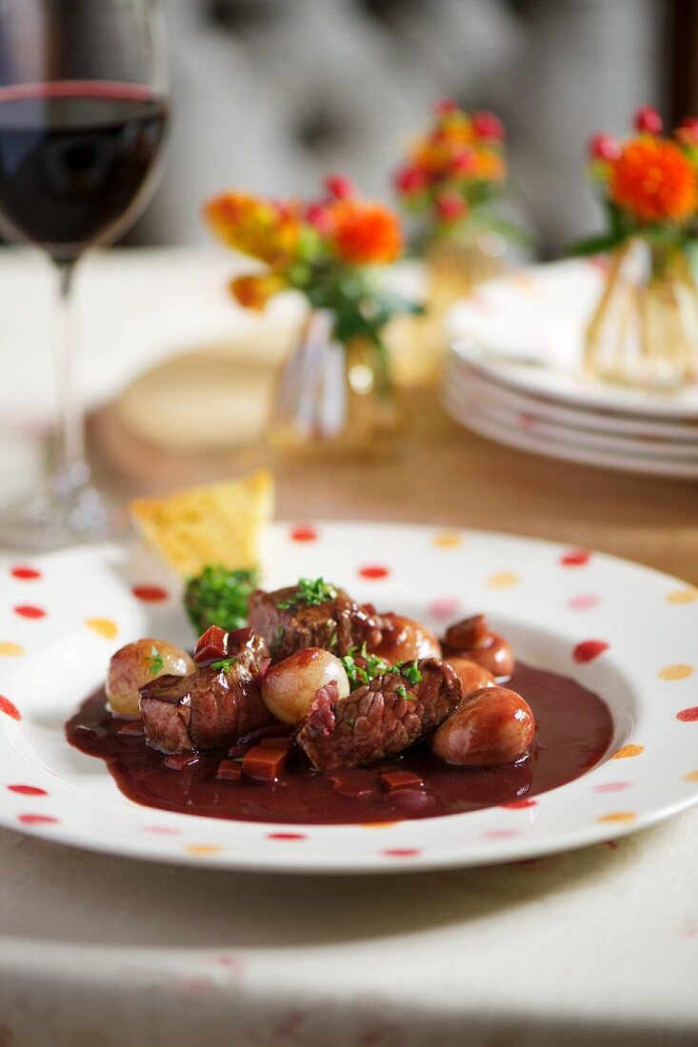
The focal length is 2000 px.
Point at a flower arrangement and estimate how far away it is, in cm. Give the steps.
Location: (316, 252)
Edges: (206, 207), (415, 306)
Size in the image = sqrt((415 - 206)**2 + (306 - 207)**2) = 231 px
True size ~ 11.8 cm
Depth = focal length * true size / size in the image = 2000 * 11.8 / 231 = 102.2 cm
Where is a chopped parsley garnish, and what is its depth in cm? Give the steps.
Location: (220, 597)
Edges: (189, 616), (257, 574)
Size in the image = sqrt((257 - 189)**2 + (616 - 574)**2) = 80 px
True size ~ 3.2 cm
Depth = focal length * true size / size in the image = 2000 * 3.2 / 80 = 80.0 cm
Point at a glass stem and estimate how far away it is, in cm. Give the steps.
Location: (69, 393)
Edges: (64, 261), (69, 498)
Size in the image = sqrt((69 - 64)**2 + (498 - 261)**2) = 237 px
True size ~ 11.4 cm
Depth = focal length * true size / size in the image = 2000 * 11.4 / 237 = 96.2 cm
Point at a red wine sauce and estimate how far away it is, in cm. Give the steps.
Location: (360, 785)
Edges: (70, 743), (607, 747)
Size in the image = sqrt((607 - 70)**2 + (747 - 743)**2) = 537 px
True size ~ 17.8 cm
Depth = focal length * true size / size in the image = 2000 * 17.8 / 537 = 66.3 cm
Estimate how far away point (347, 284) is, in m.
1.025
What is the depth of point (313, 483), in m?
1.000
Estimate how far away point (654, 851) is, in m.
0.650
